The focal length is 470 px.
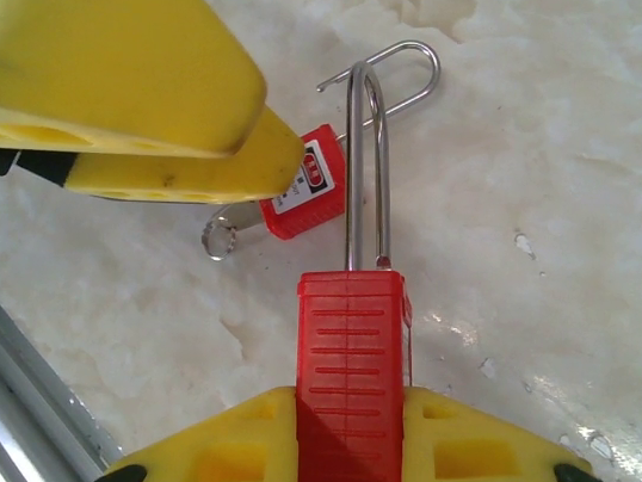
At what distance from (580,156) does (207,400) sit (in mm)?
205

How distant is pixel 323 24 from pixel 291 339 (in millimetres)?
170

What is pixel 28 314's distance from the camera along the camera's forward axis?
28.0 centimetres

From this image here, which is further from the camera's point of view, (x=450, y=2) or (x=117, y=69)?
(x=450, y=2)

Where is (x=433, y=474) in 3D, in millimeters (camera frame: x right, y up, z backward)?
(15, -32, -63)

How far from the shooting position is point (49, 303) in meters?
0.277

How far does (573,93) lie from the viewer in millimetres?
205

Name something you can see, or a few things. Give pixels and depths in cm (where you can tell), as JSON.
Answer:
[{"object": "red padlock", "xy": [307, 186], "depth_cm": 21.5}, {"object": "small metal ring", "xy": [218, 234]}, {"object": "key", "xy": [352, 352], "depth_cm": 8.4}]

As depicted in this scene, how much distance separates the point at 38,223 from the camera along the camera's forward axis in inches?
11.60

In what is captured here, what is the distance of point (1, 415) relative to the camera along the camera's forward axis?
10.62 inches

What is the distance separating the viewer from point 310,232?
0.761 feet

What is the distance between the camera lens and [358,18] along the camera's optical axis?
251 mm

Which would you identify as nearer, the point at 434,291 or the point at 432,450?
the point at 432,450

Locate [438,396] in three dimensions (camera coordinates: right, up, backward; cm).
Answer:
(2.2, -2.8, -8.5)

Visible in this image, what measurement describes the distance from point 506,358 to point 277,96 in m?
0.175

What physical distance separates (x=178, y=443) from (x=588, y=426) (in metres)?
0.166

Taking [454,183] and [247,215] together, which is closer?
[454,183]

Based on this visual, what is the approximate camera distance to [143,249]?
26.3cm
